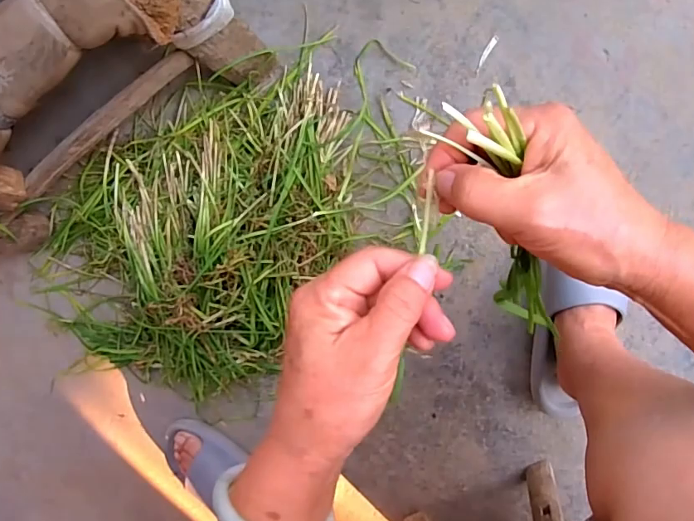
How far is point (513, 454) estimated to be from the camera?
60.1 cm

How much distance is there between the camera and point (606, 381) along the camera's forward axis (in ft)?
1.169

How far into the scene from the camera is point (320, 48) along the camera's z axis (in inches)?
19.74

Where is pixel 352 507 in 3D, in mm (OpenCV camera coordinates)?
(5, 340, 647)

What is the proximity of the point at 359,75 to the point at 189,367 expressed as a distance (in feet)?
1.242

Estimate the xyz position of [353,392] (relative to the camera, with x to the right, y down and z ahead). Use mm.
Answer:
(3, 62, 237)

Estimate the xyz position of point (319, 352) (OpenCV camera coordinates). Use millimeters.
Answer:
(-13, 44, 242)

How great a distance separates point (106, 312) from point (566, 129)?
1.918 feet

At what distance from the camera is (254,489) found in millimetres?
250

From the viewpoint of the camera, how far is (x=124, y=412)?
2.123 feet

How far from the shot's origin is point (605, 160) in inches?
8.15

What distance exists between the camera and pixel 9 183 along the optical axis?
1.435ft

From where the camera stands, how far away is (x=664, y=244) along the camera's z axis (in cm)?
20.3

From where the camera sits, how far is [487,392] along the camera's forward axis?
1.915 ft
